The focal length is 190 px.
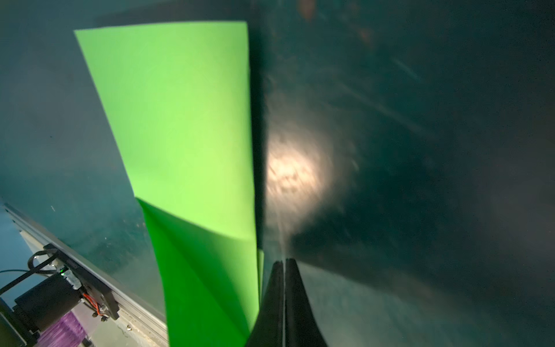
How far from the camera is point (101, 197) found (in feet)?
0.587

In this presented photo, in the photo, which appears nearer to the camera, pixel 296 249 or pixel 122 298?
pixel 296 249

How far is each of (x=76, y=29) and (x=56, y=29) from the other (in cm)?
2.2

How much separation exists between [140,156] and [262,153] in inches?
3.38

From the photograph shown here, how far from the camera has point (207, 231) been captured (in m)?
0.121

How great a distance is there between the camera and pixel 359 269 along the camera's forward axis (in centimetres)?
8.5

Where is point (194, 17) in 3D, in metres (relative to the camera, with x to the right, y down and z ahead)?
(-0.032, -0.051, 0.073)

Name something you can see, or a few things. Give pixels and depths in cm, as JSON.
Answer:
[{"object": "paper", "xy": [180, 120], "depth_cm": 9.3}]

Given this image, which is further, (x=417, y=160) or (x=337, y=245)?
(x=337, y=245)

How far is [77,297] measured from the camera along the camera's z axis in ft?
1.063

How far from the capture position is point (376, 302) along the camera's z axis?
3.47 inches

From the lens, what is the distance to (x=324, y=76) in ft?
0.208

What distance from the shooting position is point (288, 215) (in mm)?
91

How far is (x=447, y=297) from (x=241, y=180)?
93 mm

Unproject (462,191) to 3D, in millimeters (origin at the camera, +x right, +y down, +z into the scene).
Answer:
(55, 8, 59)

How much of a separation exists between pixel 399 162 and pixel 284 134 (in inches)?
1.60

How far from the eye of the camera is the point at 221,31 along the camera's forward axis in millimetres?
70

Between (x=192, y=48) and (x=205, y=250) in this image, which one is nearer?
(x=192, y=48)
